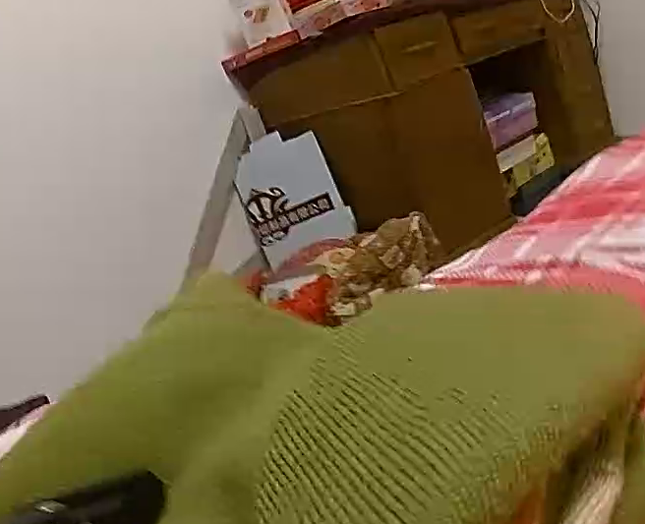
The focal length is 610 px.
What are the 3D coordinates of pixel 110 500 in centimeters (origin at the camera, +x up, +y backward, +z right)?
(-6.1, -14.7, -5.8)

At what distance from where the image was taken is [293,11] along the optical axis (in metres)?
1.69

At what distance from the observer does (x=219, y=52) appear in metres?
1.69

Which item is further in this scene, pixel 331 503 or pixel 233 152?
pixel 233 152

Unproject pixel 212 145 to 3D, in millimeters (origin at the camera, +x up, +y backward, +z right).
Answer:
(340, -1687, -307)

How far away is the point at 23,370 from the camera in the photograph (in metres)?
1.37

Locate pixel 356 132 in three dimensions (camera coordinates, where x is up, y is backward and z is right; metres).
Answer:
(0.333, -1.514, 0.081)

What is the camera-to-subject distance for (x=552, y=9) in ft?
5.78

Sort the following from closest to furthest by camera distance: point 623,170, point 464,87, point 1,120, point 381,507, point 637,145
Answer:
point 381,507
point 623,170
point 637,145
point 1,120
point 464,87

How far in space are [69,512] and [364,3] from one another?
1.39m

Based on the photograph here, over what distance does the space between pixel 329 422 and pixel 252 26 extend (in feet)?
5.50

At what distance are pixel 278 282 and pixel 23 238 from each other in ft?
2.19

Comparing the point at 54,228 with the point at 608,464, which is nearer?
the point at 608,464

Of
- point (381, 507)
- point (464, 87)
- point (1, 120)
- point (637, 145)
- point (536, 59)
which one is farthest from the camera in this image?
point (536, 59)

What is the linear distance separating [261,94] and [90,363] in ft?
2.85

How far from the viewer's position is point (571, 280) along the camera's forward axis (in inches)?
8.75

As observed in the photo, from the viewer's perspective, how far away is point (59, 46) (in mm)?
1411

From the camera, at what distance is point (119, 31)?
1505mm

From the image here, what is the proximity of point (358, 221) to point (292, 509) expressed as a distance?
1585mm

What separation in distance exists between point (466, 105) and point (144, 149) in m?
0.84

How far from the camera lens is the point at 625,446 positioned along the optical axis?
11.5 centimetres

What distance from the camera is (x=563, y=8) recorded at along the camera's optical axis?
70.60 inches

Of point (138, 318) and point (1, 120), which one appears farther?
point (138, 318)
